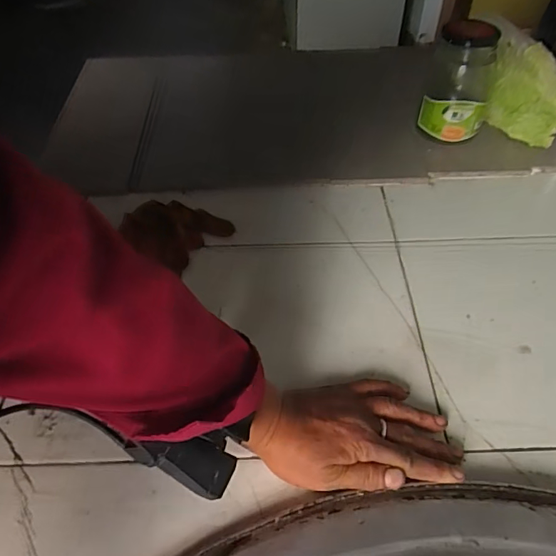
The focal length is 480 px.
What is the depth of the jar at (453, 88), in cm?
64.1
